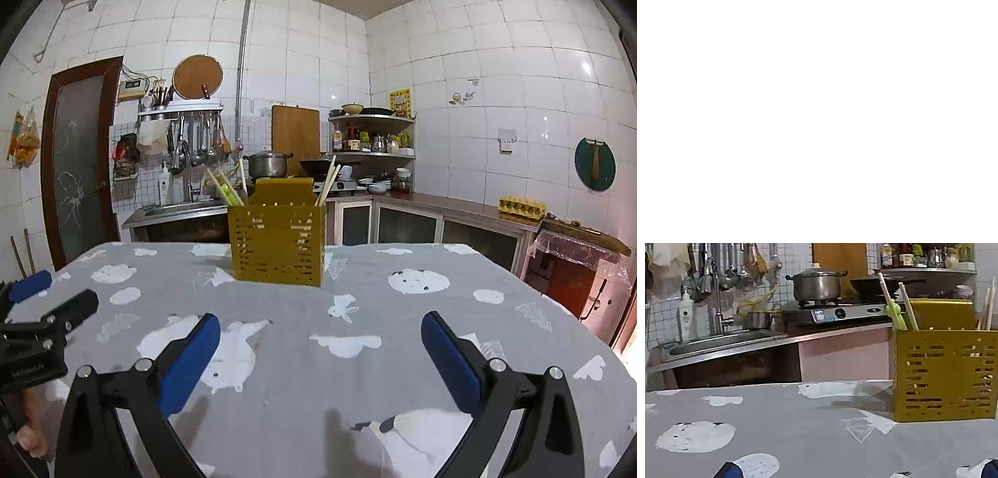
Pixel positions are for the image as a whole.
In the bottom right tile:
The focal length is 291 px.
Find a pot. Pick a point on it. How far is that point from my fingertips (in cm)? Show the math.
Where the fingertips would meet: at (859, 459), depth ~ 13.1 cm
Pot: at (816, 285), depth ~ 135.9 cm
Ahead = object depth - fingertip depth = 135.9 - 13.1 = 122.8 cm
Right of the fingertips ~ -21.5 cm
Down from the fingertips ~ -52.1 cm
Total distance = sqrt(ahead**2 + right**2 + down**2) = sqrt(122.8**2 + (-21.5)**2 + (-52.1)**2) = 135.1 cm
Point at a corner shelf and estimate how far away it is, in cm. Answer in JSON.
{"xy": [926, 246], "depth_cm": 202.9}
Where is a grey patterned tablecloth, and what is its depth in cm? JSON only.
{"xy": [814, 460], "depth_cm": 31.2}
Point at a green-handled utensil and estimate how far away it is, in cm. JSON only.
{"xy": [894, 311], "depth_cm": 35.6}
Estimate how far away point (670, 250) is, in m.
1.04
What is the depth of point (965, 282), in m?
2.06
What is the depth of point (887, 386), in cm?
51.5
